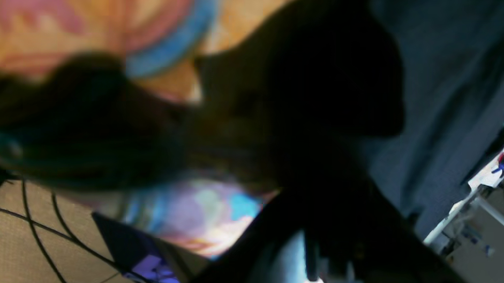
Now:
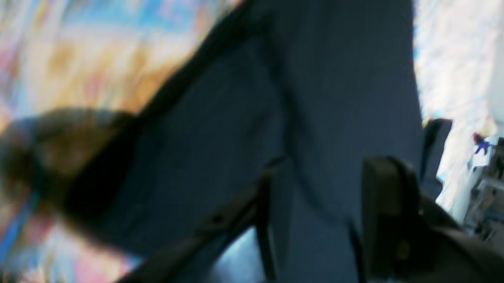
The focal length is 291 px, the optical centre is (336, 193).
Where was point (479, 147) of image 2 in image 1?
[499, 168]
